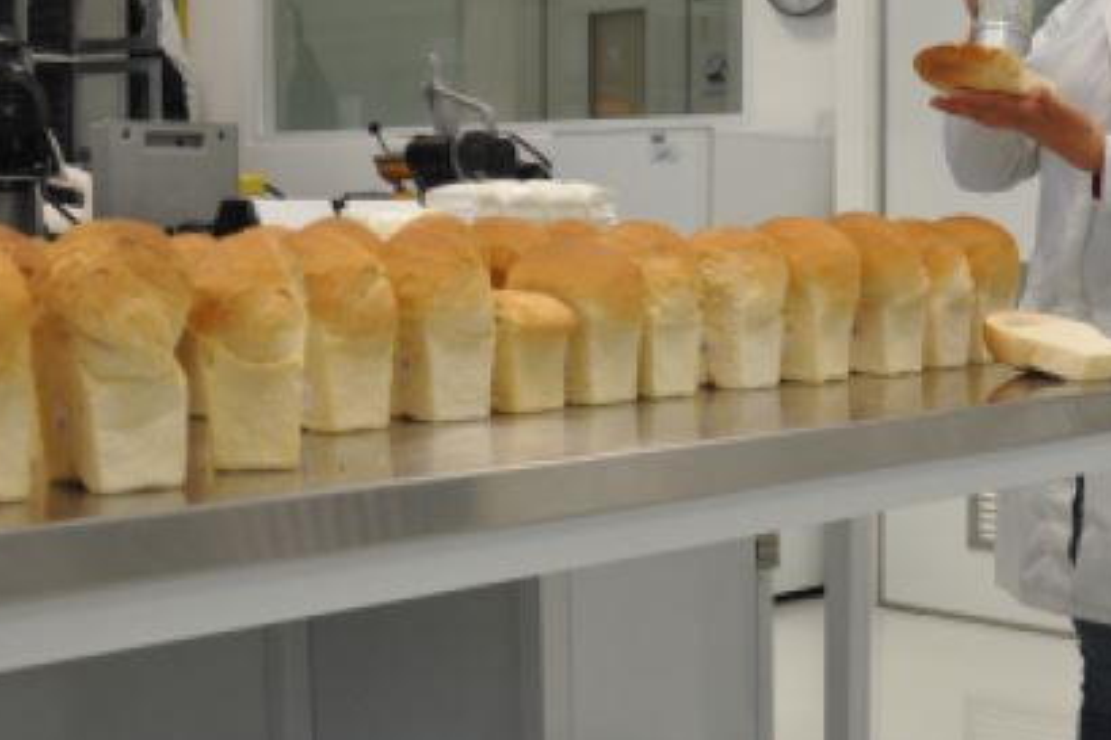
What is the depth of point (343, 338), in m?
1.370
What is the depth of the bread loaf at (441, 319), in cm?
143.7
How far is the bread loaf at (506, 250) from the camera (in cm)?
164.4
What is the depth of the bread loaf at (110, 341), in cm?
116.4
